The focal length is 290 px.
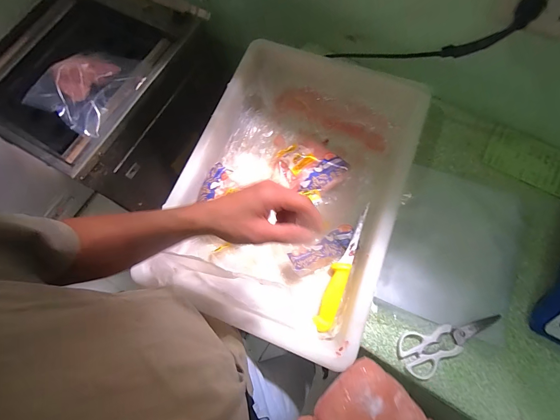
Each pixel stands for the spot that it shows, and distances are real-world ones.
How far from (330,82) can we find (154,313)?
23.09 inches

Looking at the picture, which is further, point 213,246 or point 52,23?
point 52,23

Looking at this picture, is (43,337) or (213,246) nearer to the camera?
(43,337)

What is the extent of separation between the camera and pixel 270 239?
329 mm

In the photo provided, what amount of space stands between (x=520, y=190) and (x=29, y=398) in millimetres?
805

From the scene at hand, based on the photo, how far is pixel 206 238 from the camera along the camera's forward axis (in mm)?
600

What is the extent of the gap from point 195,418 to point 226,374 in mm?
97

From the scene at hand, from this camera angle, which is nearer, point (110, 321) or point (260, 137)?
point (110, 321)

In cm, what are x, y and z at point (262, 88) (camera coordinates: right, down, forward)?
(-3.9, -28.6, 67.9)

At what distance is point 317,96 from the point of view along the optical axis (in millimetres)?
678

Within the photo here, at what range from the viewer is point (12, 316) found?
219 mm

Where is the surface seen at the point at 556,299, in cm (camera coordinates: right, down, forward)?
(46.9, 15.2, 49.2)

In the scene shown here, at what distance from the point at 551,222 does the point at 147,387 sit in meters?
0.767

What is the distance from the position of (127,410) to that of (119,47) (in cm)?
91.3

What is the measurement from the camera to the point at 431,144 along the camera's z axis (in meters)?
0.650

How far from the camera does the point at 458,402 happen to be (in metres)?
0.508

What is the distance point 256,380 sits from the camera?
52.5 cm

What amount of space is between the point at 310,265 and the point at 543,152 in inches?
22.84

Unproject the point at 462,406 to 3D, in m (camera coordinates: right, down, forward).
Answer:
(0.316, 0.339, 0.506)

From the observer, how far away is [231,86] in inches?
24.63

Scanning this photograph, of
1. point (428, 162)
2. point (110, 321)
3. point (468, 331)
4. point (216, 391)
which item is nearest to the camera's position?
point (110, 321)

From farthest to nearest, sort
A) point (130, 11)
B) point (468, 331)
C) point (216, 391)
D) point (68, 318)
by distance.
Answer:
1. point (130, 11)
2. point (468, 331)
3. point (216, 391)
4. point (68, 318)

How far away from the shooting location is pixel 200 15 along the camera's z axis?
2.468 feet
